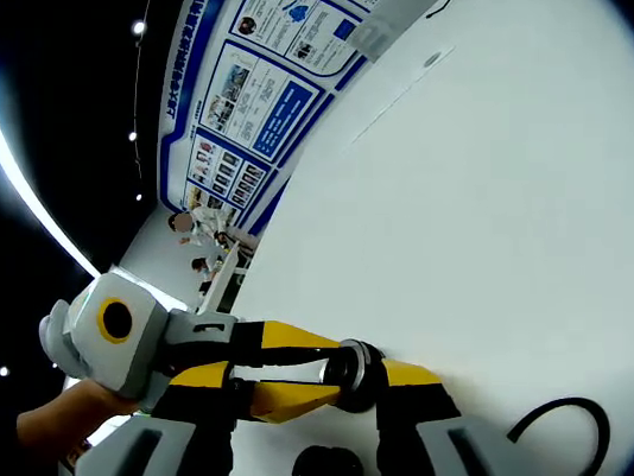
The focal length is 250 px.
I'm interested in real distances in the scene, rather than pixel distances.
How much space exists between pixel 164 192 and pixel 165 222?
22.95 inches

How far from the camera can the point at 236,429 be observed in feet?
0.772

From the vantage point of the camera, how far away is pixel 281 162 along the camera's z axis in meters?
2.794

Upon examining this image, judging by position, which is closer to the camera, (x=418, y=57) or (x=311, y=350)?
(x=311, y=350)

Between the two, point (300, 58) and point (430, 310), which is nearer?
point (430, 310)

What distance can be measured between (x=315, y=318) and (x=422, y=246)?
0.126m

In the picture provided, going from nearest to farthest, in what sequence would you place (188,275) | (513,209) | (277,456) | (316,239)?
(513,209), (277,456), (316,239), (188,275)

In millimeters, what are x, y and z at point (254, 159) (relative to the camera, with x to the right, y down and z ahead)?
(-732, -937, 2822)

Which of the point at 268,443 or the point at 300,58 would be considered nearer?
the point at 268,443

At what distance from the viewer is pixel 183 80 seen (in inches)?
78.86

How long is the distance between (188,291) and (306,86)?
3544 mm

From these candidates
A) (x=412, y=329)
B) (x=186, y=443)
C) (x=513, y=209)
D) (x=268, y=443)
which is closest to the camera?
(x=186, y=443)

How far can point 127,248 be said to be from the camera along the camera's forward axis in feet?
11.510

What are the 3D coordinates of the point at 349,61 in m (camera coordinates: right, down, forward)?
(0.288, -1.471, 1.701)

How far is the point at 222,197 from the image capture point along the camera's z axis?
11.471 ft

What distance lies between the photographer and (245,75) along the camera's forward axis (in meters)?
1.940

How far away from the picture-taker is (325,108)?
2145 millimetres

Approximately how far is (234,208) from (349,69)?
8.572ft

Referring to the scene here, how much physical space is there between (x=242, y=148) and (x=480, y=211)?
116.21 inches

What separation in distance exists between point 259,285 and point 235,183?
9.806 feet

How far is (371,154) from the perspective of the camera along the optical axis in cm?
32.4

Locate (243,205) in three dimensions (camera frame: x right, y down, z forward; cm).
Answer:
(-106.6, -47.5, 355.8)

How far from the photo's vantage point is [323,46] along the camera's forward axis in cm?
162.3
